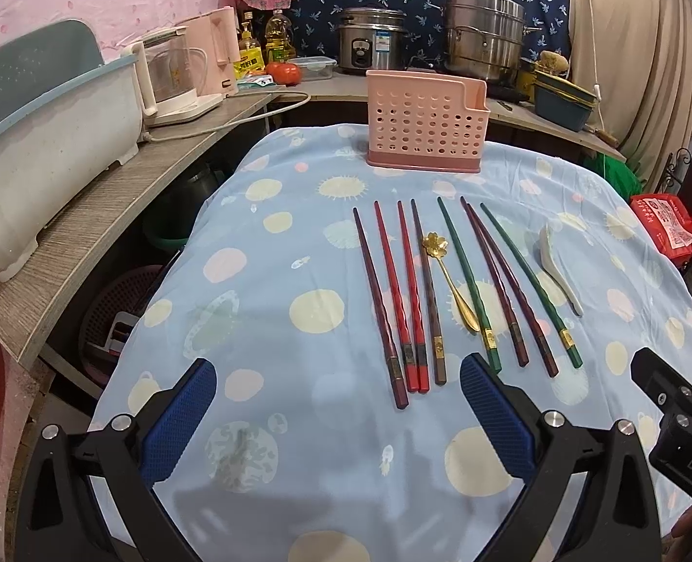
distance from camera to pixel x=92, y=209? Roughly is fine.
28cm
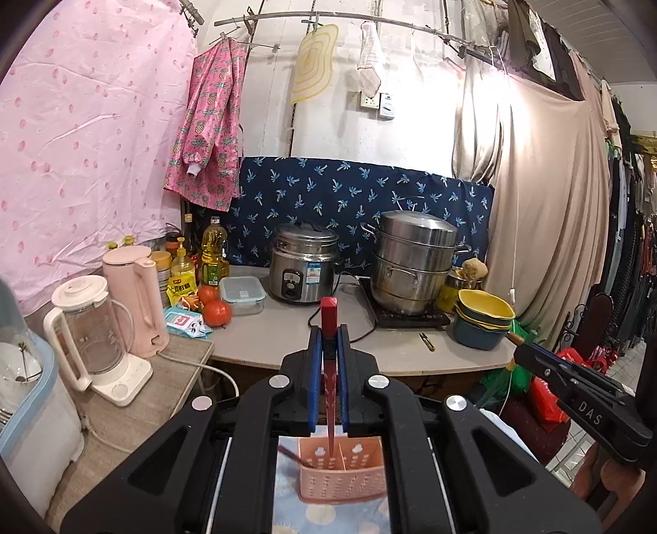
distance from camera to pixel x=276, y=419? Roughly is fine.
6cm
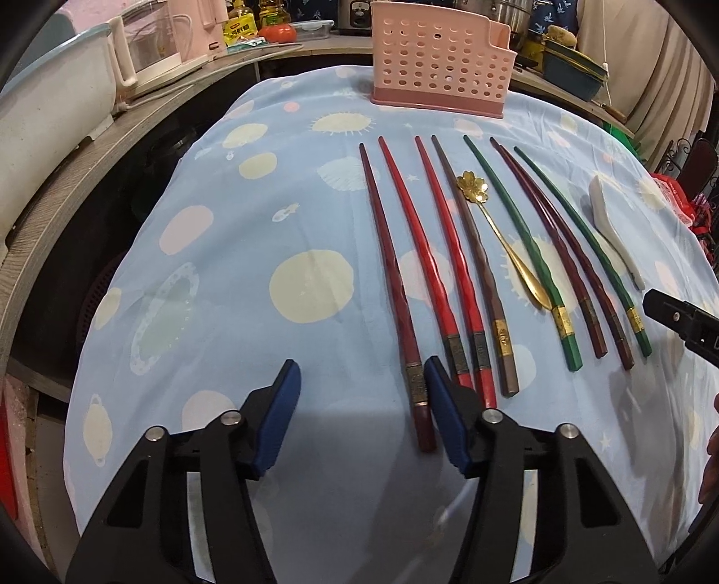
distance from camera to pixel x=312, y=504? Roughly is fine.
9cm
